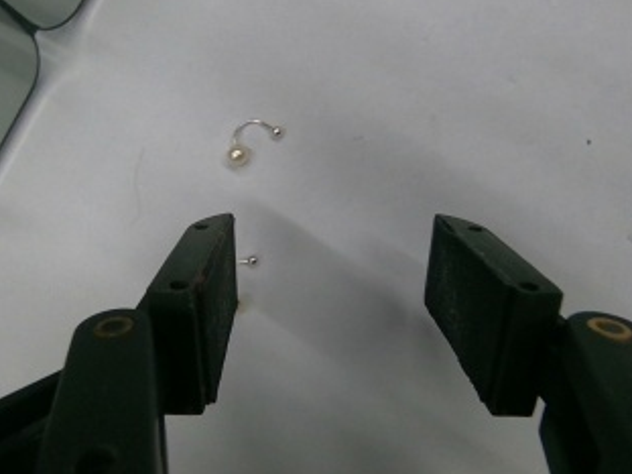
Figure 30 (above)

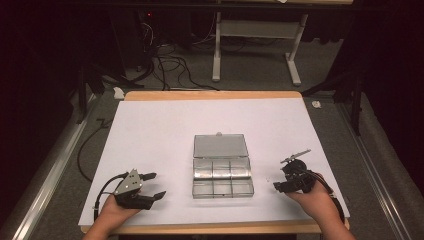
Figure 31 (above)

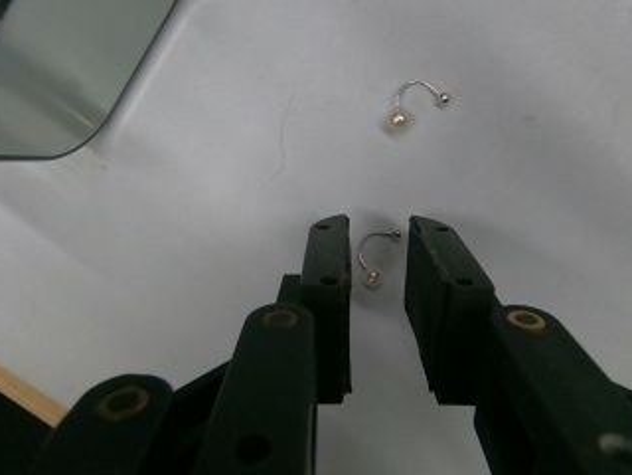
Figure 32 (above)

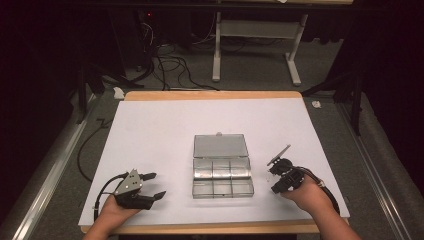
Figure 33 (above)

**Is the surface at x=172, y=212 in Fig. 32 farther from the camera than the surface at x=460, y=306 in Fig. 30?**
Yes

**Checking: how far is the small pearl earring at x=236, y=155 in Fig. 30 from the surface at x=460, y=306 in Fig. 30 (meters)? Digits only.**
0.072

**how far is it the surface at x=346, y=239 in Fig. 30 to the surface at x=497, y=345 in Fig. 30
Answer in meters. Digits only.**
0.056

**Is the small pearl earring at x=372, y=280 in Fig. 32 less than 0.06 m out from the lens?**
No

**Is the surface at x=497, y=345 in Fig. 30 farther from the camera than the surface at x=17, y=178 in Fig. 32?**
No

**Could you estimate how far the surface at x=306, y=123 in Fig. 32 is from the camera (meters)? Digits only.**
0.112

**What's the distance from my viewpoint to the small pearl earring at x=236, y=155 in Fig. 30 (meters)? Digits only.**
0.123

